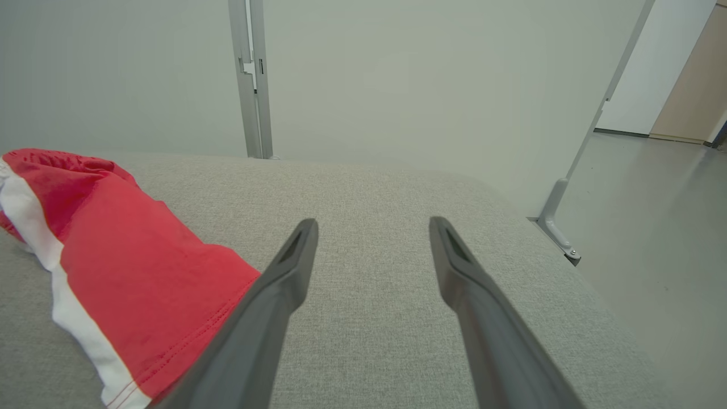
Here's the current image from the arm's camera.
The surface at (484, 102) sits 0.794 m from the camera.
The estimated distance from the surface at (78, 71) to the surface at (568, 154) is 1.417 m.
The distance between the lens and the surface at (78, 71) is 0.684 m.
The actual distance between the surface at (360, 65) and the surface at (203, 19) is close to 0.389 m.
Going straight from the surface at (157, 334) to the surface at (419, 245) covers 0.253 m.
In this image, the depth of the surface at (203, 19) is roughly 0.650 m.
